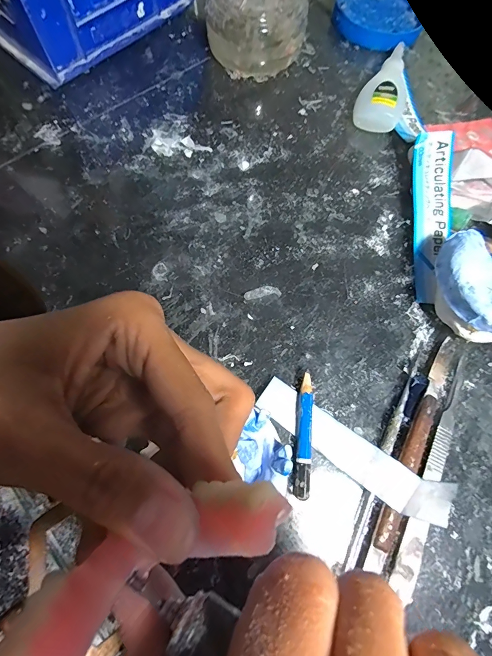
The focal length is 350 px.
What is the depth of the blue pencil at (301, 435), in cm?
19.0
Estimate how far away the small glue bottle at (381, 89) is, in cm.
27.3
